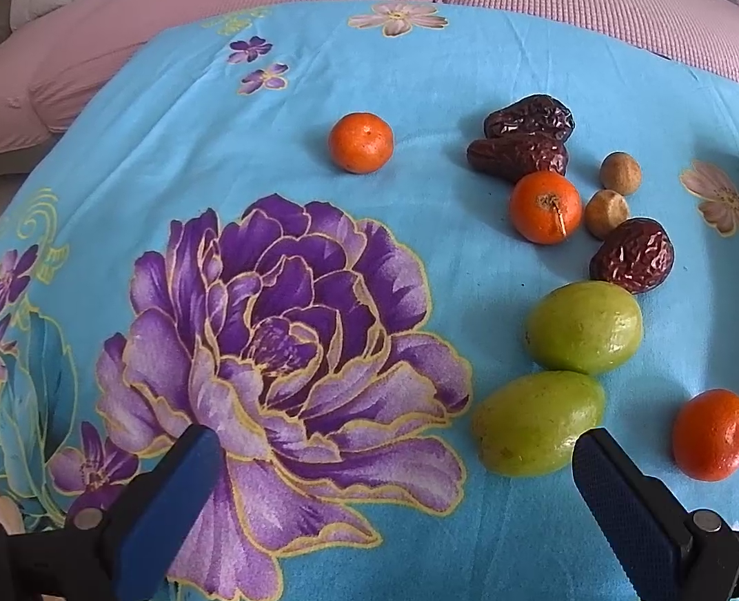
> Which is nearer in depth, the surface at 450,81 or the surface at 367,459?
The surface at 367,459.
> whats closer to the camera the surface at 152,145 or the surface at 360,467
The surface at 360,467.
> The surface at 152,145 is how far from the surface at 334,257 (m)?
0.181 meters.
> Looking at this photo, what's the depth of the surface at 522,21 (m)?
0.317 meters.
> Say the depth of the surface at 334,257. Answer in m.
0.202 meters.
